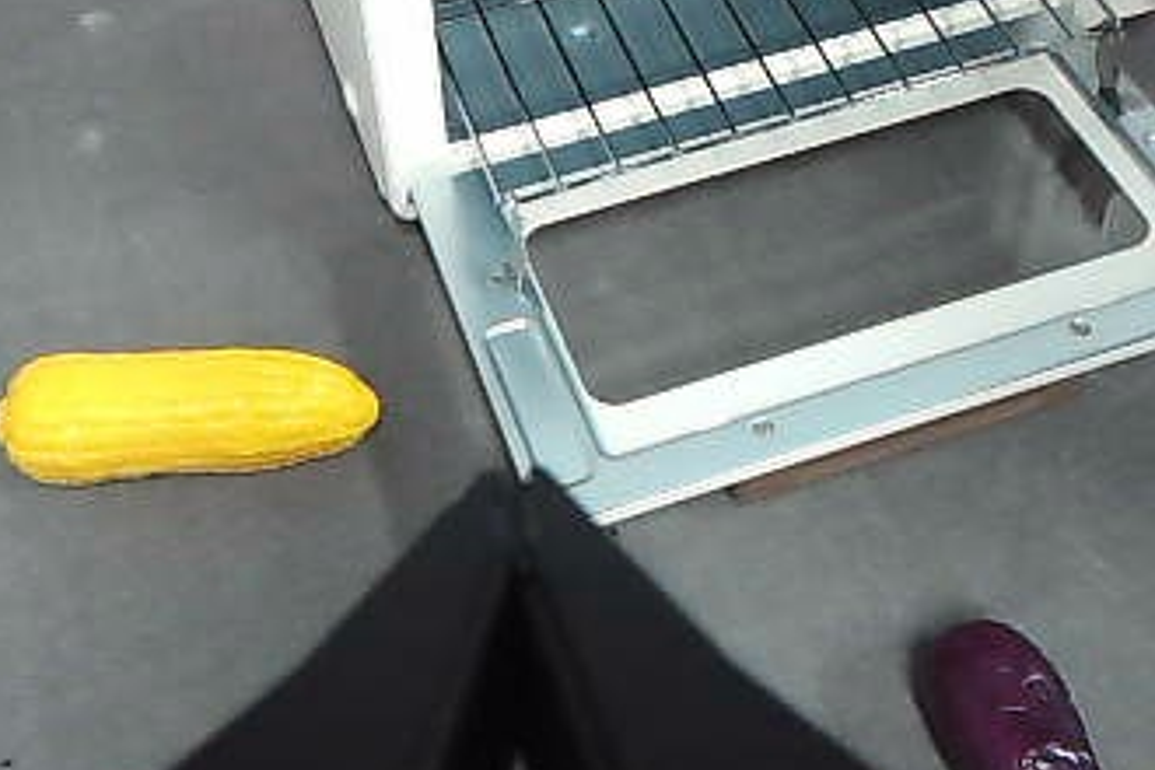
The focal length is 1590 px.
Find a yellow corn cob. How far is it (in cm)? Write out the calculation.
Pixel: (85, 418)
Opposite edges: (181, 350), (185, 469)
Apparent span = √((185 - 181)² + (469 - 350)²) = 119 px
Actual span ≈ 4.3 cm
Distance from the camera = focal length × actual span / apparent span = 1590 × 4.3 / 119 = 57.5 cm
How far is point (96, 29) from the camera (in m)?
0.737
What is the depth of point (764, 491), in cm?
57.4
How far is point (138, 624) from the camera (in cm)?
55.7
